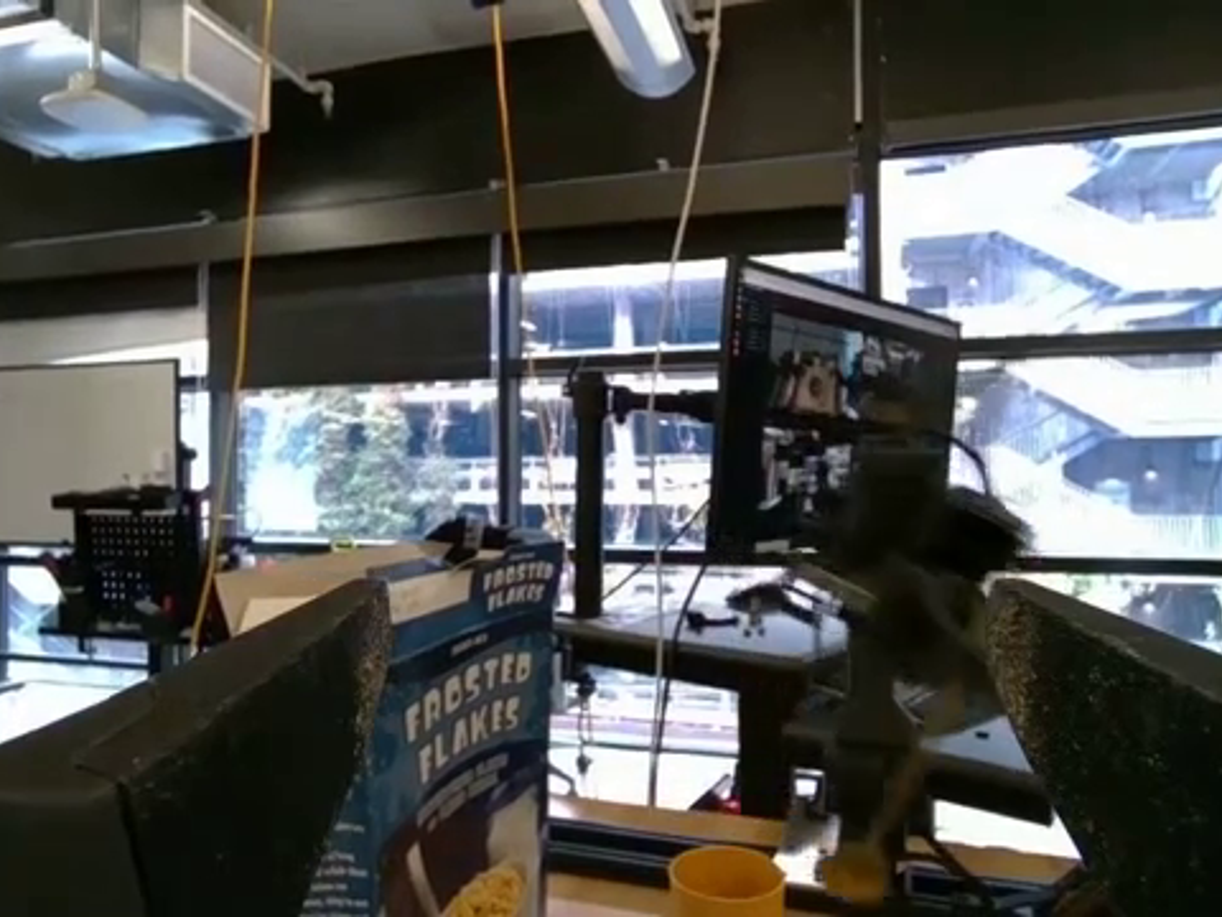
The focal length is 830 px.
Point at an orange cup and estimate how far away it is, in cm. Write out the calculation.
Pixel: (726, 877)
Edge pixels: (670, 881), (785, 881)
Size in pixels = 785 − 670 = 115 px
True size ≈ 7.9 cm
Distance from the camera = focal length × true size ÷ size in pixels = 830 × 7.9 ÷ 115 = 57.0 cm
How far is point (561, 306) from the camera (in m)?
3.412
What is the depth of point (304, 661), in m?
0.083
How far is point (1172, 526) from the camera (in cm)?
298.0
